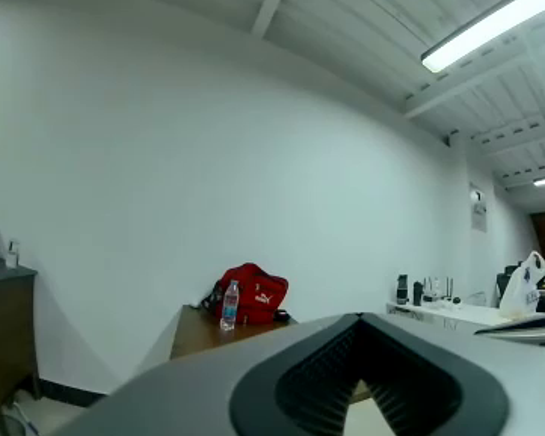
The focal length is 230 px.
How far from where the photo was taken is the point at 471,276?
186.5cm

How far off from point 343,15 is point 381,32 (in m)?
0.342

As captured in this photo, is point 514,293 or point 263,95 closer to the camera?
point 514,293

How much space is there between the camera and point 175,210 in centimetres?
135.3

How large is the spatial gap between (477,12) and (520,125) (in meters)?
1.885

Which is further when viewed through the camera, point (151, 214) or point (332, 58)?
point (332, 58)

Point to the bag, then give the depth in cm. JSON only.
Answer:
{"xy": [254, 294], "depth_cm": 121.7}

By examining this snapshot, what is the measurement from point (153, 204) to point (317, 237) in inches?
41.42

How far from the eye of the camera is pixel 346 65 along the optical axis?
1.829m

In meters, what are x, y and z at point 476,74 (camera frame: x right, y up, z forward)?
(1.630, 1.267, 1.202)

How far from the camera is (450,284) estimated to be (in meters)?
1.641

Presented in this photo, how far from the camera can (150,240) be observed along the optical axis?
129.8 centimetres

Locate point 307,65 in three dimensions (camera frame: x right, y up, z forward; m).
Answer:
(0.223, 1.305, 1.727)

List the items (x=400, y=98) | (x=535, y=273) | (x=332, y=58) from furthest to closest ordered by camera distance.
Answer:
1. (x=400, y=98)
2. (x=332, y=58)
3. (x=535, y=273)

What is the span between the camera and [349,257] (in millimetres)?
1649

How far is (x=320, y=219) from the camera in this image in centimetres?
161.3

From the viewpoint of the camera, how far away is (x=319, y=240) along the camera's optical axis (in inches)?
62.60

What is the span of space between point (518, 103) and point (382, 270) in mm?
2497
